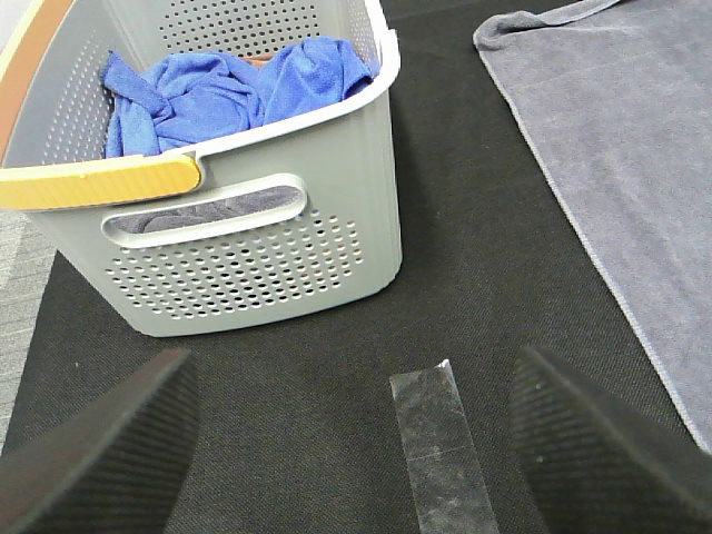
Between the grey basket at (257, 223) and the spot at pixel (253, 269), what's the distance?
54 millimetres
Between the spot at pixel (322, 86) and the bright blue cloth at (224, 90), what's the distance?
98 millimetres
Between the spot at pixel (375, 96) and the spot at pixel (450, 349), what's the distance?
200 millimetres
Between the spot at pixel (566, 327) and the spot at pixel (73, 108), what's the distance?
425 millimetres
From the camera, how far is the grey basket at (257, 223)?
331 millimetres
The bright blue cloth at (224, 90) vs the spot at pixel (73, 108), which is nearer the lens?
the spot at pixel (73, 108)
please estimate depth for the spot at pixel (566, 327)
398 millimetres
